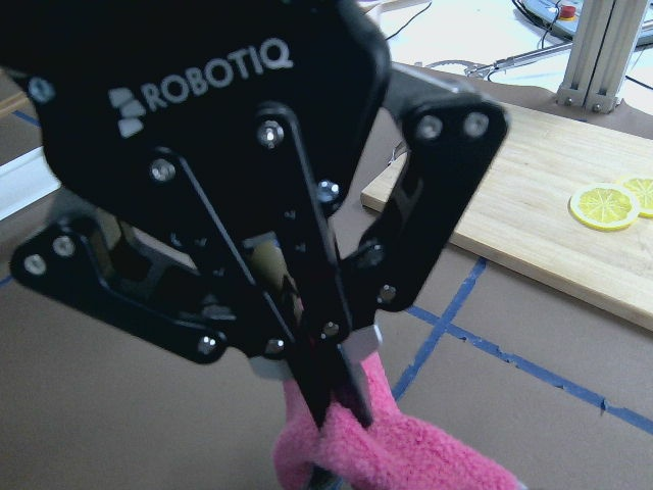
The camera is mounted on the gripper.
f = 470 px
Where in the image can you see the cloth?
column 408, row 453
